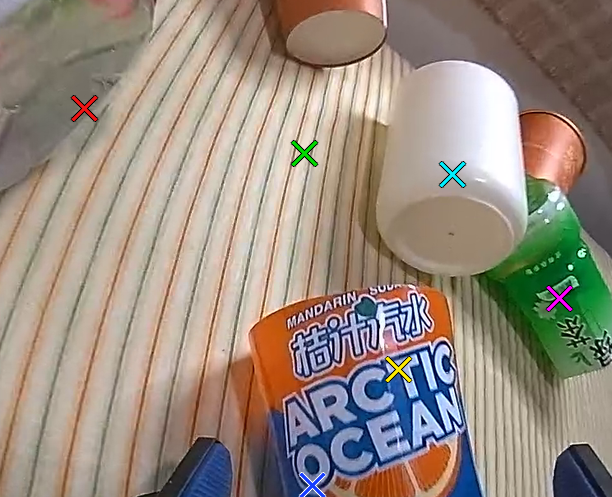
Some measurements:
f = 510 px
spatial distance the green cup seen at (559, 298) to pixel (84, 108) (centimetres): 25.5
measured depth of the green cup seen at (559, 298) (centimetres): 26.3
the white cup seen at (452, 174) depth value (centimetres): 20.2
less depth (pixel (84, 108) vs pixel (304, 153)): pixel (84, 108)
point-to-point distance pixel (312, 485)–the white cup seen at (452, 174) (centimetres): 13.6
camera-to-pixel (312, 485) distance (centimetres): 12.4
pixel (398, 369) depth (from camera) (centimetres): 12.9
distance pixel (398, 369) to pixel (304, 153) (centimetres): 13.3
